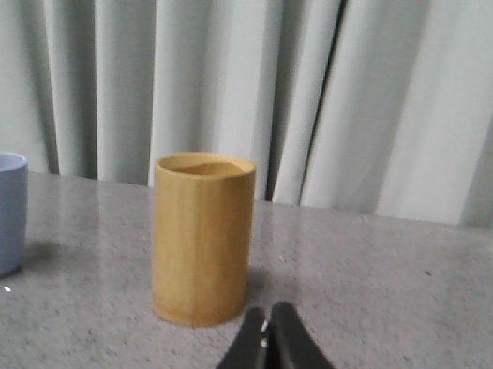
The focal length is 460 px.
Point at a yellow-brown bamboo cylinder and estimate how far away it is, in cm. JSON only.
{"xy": [204, 189], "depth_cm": 32.7}
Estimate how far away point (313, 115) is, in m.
0.662
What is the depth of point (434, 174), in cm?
67.9
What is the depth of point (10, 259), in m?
0.419
